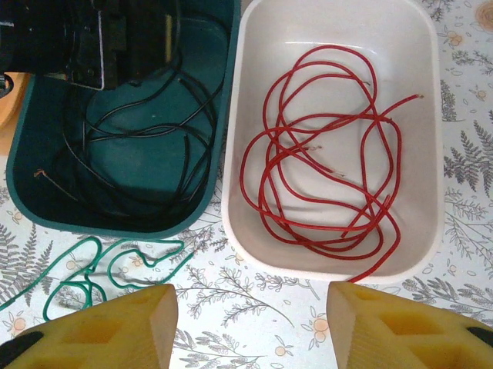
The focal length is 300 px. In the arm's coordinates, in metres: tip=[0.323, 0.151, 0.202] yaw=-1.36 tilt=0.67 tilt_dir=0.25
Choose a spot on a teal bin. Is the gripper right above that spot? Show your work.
Teal bin: pixel (146, 167)
Spot straight below the gripper: (257, 269)
Error right in the image ≈ -0.105 m
Error up in the image ≈ 0.098 m
Image right, in the arm's axes = (cos(yaw), sin(yaw)) = (cos(-1.36), sin(-1.36)) = (0.209, -0.978)
Image up, in the arm's axes = (-sin(yaw), cos(yaw)) = (0.978, 0.209)
Move = error right × image right + error up × image up = -0.105 × (0.209, -0.978) + 0.098 × (0.978, 0.209) = (0.074, 0.123) m
New position = tip + move = (0.323, 0.151) + (0.074, 0.123) = (0.397, 0.274) m
Distance to move = √(0.074² + 0.123²) = 0.144 m
Lined up (within 0.02 m)? 0.144 ≥ 0.02, so no
